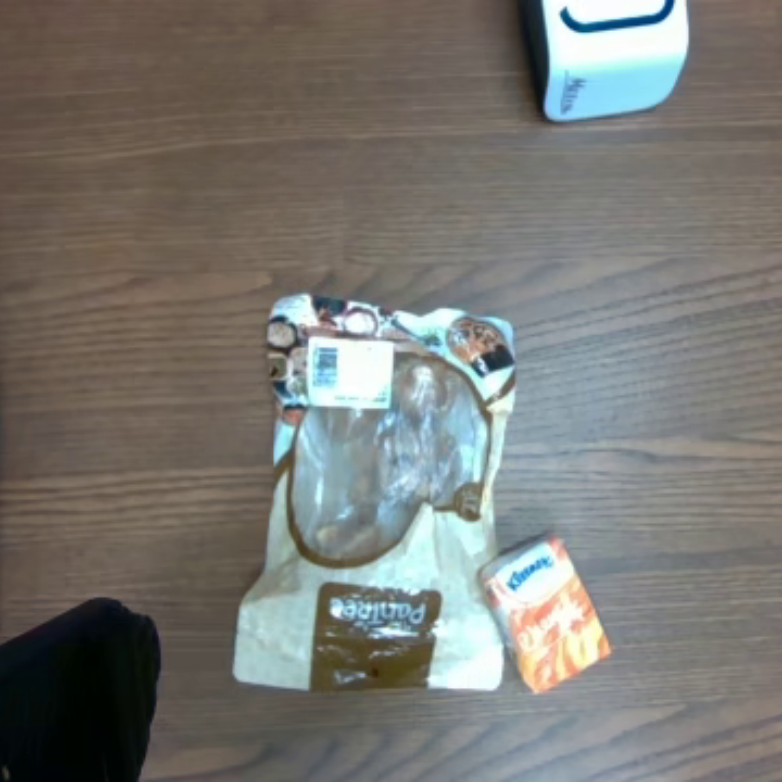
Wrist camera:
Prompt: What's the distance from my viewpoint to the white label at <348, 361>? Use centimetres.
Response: 41.0 cm

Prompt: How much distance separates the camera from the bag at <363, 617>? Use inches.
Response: 15.5 in

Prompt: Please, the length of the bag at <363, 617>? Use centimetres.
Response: 22.0 cm

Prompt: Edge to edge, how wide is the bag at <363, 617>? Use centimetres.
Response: 13.1 cm

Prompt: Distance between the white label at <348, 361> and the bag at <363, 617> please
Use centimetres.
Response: 14.5 cm

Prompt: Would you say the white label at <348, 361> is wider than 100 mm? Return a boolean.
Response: false

